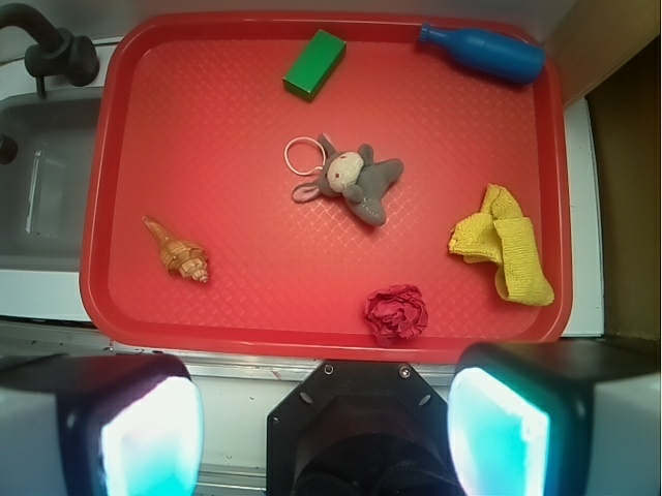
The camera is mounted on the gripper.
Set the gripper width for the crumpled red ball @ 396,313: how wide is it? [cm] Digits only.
4.5

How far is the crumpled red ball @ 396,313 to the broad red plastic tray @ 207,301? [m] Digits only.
0.155

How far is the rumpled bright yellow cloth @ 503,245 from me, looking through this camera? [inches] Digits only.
9.9

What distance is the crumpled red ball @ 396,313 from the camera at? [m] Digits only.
0.253

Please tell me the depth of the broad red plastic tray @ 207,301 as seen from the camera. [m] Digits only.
0.286

